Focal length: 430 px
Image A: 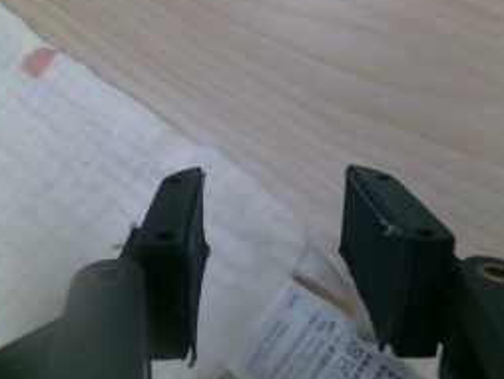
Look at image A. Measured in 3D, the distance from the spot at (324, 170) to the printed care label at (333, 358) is 5.7 cm.
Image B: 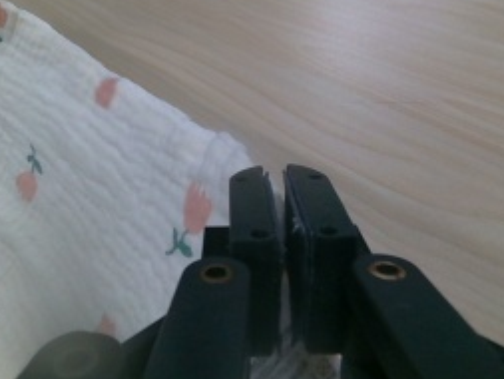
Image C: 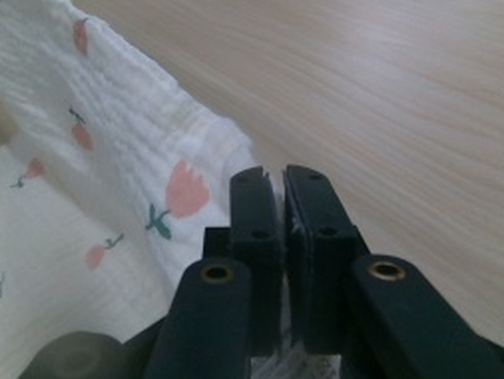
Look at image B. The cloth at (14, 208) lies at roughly 22.5 cm from the camera.
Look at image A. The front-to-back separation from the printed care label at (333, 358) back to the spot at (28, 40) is 7.2 cm.
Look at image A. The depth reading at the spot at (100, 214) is 14.8 cm.
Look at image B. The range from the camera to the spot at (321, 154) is 23.5 cm.
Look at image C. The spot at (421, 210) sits 23.7 cm from the camera.
